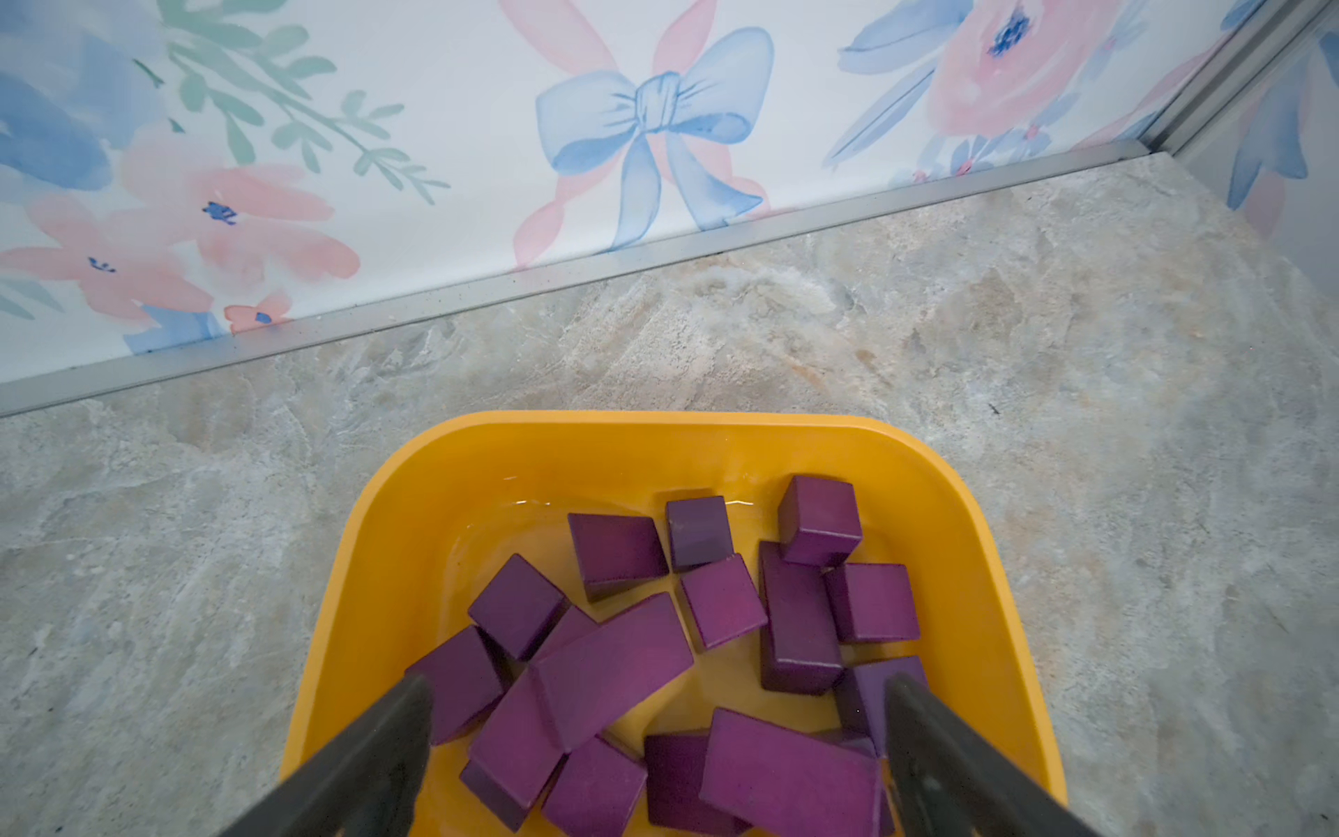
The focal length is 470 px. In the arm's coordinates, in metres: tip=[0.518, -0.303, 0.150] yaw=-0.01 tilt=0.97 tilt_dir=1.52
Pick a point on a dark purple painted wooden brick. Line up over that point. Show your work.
Dark purple painted wooden brick: at (820, 530)
Where the gripper would land: (647, 695)
Offset right in the image ≈ 0.077 m
Offset up in the image ≈ 0.061 m
Image right, in the arm's axes = (cos(yaw), sin(yaw)) = (cos(-0.01), sin(-0.01)) = (1.000, -0.010)
Image up, in the arm's axes = (-sin(yaw), cos(yaw)) = (0.010, 1.000)
Move = offset right × image right + offset up × image up = 0.077 × (1.000, -0.010) + 0.061 × (0.010, 1.000) = (0.078, 0.060) m
Target = tip + move = (0.518, -0.303) + (0.078, 0.060) = (0.596, -0.243) m
Length of the move = √(0.078² + 0.060²) = 0.098 m
Lined up before the move (within 0.02 m)? 0.098 ≥ 0.02, so no
